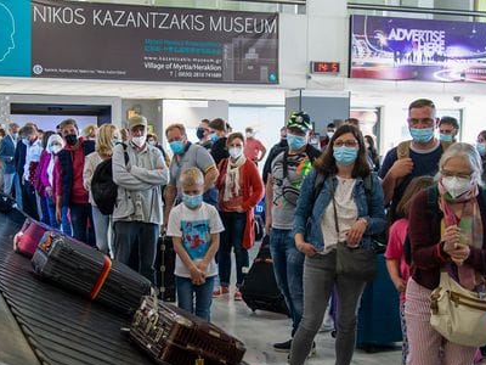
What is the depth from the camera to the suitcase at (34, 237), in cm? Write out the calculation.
Edges: (40, 222), (18, 253)
True span across the line of sight ≈ 29.9 cm
Span in pixels = √((40 - 18)² + (253 - 222)²) = 38 px
Focal length ≈ 760 px
Distance = focal length · true span / span in pixels = 760 · 29.9 / 38 = 598.0 cm
